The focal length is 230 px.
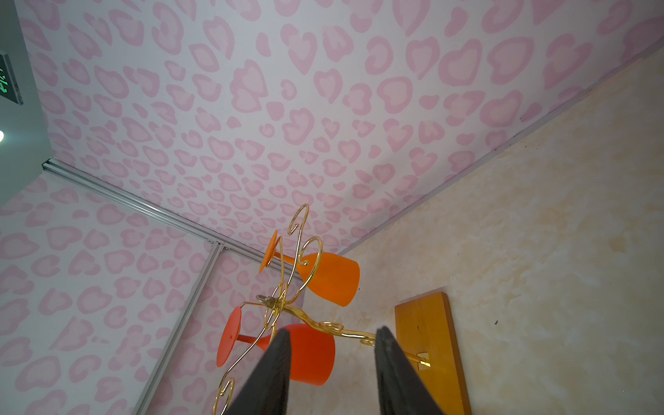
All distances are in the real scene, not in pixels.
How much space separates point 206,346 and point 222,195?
47.4cm

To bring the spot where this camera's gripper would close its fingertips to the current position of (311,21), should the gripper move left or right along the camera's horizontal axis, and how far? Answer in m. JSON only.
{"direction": "left", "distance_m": 0.032}

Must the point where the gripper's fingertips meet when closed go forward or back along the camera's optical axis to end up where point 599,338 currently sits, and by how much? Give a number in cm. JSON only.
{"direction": "forward", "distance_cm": 18.1}

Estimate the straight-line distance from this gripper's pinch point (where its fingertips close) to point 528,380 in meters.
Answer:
0.380

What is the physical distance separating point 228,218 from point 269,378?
2.854ft

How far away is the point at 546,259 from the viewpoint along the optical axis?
349 mm

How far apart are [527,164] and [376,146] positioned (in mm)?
296

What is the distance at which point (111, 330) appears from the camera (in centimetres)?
66.6

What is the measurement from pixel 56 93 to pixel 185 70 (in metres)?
0.381

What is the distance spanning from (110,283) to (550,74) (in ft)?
3.901

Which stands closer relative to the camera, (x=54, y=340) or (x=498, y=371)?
(x=498, y=371)

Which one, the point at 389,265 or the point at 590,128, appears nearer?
the point at 590,128

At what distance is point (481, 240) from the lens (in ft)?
1.460

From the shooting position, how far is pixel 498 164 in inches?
19.05

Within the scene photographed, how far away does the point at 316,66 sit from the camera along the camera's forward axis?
462mm

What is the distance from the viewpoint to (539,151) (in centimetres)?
42.5

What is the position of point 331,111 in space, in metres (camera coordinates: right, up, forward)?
(0.003, 0.205, 0.524)

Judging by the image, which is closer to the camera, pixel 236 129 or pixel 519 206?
pixel 519 206

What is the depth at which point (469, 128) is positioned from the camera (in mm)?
503

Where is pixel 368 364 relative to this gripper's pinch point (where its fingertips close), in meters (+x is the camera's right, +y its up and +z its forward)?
(0.090, -0.290, 0.449)

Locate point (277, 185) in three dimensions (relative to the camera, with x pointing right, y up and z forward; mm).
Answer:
(-161, 66, 709)

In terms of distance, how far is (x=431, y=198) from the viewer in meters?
0.601

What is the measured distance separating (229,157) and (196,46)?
25.7cm

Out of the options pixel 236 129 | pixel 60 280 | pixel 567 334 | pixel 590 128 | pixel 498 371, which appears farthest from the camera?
pixel 60 280

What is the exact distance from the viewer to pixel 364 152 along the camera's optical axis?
0.584 m

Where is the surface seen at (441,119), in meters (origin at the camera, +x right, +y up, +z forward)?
(0.239, 0.179, 0.499)

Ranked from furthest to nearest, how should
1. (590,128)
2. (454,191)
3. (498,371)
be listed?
(454,191) → (590,128) → (498,371)
